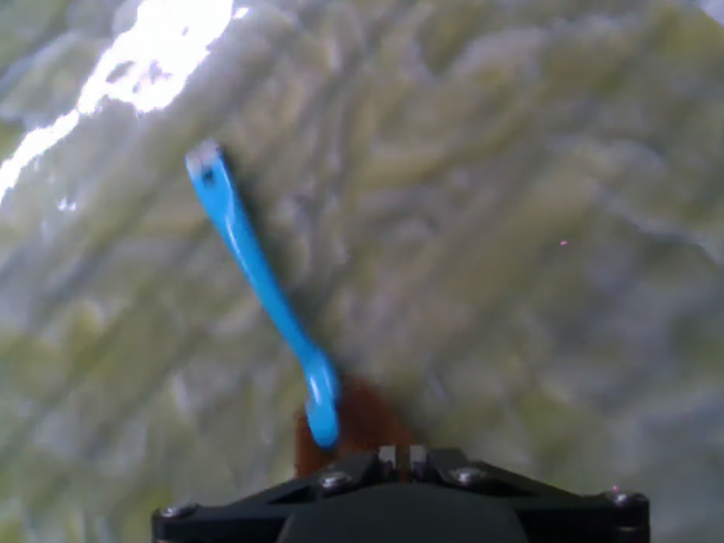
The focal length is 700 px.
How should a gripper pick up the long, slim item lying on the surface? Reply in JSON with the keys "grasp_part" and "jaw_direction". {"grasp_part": "middle of the shaft", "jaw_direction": "closing across its narrow width"}
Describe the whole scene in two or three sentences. A slim, slightly curved blue object lies on a shiny, wrinkled surface mottled in green and grey, with a bright patch of glare at the upper left. A reddish-brown patch sits by the object's lower end. The dark gripper reaches in from the bottom edge of the photo.
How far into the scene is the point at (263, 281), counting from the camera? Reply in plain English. Looks like 0.405 m.
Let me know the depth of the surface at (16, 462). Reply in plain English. Roughly 0.463 m from the viewpoint.
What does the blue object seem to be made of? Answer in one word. Plastic
